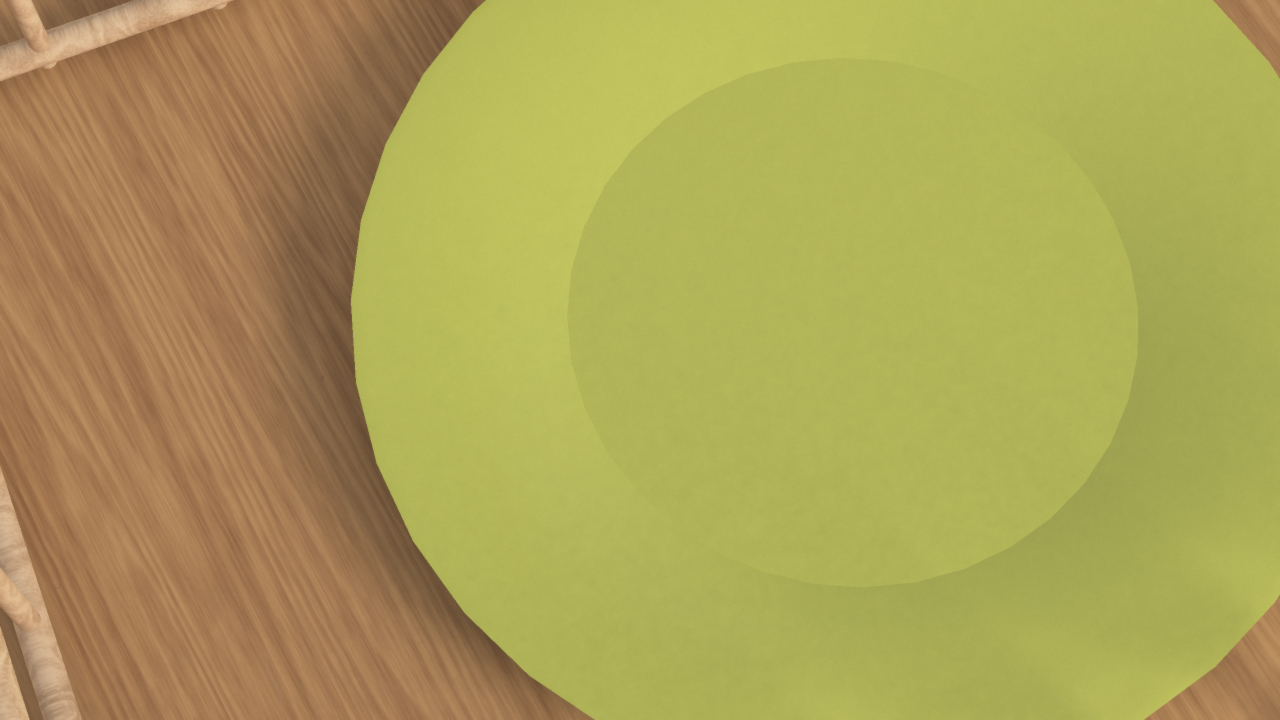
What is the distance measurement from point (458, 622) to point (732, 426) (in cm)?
8.0

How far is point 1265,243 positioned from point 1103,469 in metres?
0.07

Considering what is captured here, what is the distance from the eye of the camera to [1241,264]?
2.052 feet

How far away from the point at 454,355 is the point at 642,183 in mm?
66

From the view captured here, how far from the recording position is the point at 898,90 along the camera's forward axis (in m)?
0.65

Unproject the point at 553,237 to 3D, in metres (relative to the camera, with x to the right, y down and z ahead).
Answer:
(-0.021, -0.030, 0.636)

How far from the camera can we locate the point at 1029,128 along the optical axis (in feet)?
2.12

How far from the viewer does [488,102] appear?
25.24 inches

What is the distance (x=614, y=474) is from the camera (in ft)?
2.02

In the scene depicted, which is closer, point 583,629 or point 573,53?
point 583,629

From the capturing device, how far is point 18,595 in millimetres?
579

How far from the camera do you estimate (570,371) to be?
24.60 inches

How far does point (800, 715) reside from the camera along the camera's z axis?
58.5 centimetres

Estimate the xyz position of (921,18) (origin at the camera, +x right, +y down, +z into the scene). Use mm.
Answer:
(71, -86, 654)

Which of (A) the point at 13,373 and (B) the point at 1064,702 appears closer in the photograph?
(B) the point at 1064,702

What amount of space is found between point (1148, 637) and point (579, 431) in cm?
14.0

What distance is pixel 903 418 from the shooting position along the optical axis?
0.62 meters

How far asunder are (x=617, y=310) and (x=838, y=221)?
59 millimetres

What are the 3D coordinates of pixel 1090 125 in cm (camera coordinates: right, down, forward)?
(11.1, -5.8, 64.4)

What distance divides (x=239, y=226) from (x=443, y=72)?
6.3 cm
